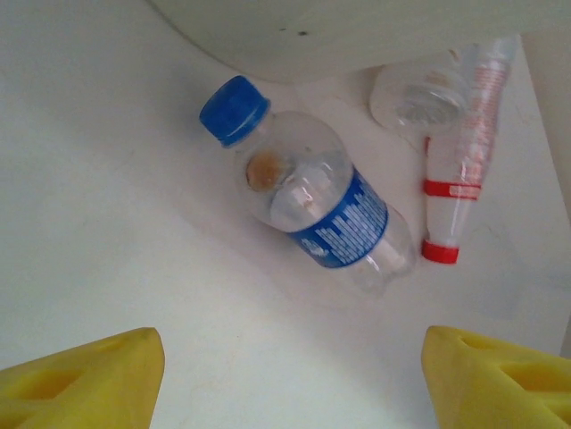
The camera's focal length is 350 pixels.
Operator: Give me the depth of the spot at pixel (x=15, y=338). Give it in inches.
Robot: 5.7
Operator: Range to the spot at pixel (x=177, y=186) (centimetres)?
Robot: 18.4
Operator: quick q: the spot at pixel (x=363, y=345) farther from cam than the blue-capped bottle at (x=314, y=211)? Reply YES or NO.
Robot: YES
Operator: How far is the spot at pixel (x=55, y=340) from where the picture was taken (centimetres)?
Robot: 15.4
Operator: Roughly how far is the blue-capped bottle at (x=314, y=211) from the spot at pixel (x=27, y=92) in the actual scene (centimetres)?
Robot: 13.5
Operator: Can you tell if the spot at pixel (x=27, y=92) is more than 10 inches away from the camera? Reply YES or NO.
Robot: NO
